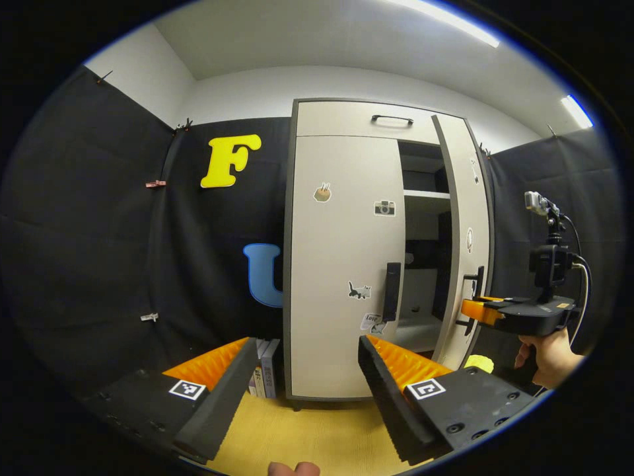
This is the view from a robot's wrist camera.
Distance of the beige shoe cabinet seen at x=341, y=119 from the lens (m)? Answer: about 0.479 meters
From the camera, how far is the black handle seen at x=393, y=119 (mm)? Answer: about 471 millimeters
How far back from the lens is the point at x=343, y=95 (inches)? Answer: about 36.7 inches
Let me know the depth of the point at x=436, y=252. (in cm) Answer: about 74.3 centimeters
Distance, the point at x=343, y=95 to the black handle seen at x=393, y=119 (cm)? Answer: about 70.8 centimeters
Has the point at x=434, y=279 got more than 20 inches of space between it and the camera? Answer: yes
